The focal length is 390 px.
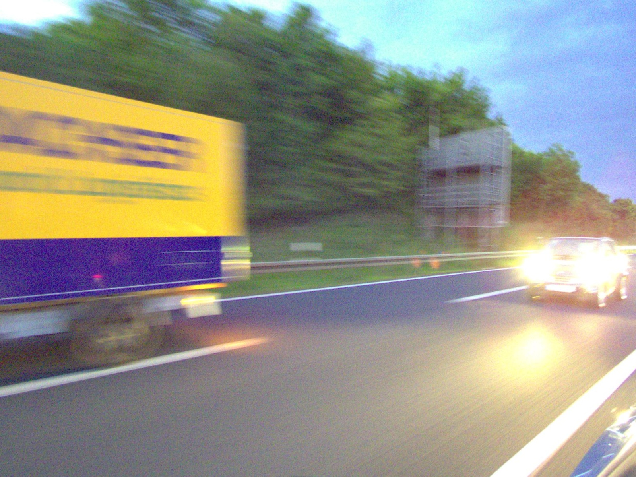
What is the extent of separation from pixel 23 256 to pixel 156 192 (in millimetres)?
1481

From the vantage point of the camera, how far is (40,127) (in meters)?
3.83

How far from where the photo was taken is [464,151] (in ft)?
82.9

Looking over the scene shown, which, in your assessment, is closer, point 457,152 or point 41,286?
point 41,286

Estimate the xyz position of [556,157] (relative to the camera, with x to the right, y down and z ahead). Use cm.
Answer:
(2317, -763, 3932)

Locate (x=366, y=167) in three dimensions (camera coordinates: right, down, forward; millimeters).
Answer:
(3280, -4648, 27055)

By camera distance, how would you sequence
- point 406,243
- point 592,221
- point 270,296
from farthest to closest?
1. point 592,221
2. point 406,243
3. point 270,296

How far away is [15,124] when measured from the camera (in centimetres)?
368

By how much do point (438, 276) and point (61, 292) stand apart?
12877 millimetres

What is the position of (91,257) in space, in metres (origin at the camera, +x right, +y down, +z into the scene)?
(-2.42, 0.20, 4.12)

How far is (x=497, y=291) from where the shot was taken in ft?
35.5

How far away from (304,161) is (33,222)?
1800 centimetres

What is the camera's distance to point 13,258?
3651 millimetres

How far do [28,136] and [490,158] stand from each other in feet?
80.2

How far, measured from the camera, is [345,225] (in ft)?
70.6

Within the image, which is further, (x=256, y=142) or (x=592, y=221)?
(x=592, y=221)

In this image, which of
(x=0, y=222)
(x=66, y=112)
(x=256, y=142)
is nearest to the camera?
(x=0, y=222)

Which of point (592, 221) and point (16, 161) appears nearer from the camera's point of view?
point (16, 161)

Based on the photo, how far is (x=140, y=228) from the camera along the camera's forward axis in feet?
14.8

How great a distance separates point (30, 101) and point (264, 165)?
16.0 m

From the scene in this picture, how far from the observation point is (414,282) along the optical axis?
12.8m

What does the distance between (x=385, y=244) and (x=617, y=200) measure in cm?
5768

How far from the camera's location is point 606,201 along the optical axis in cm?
6309
